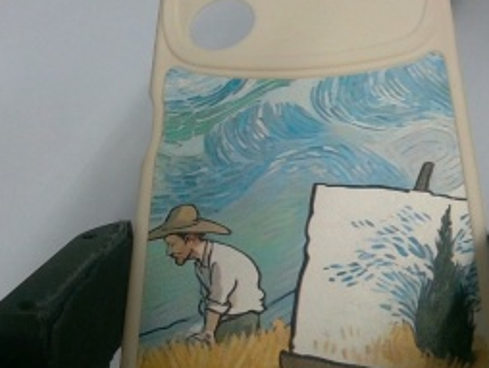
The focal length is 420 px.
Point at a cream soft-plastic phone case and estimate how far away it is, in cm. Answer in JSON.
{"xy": [312, 336], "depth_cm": 7.6}
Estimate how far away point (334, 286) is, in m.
0.079
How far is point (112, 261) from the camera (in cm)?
7.8
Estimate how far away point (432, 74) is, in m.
0.094
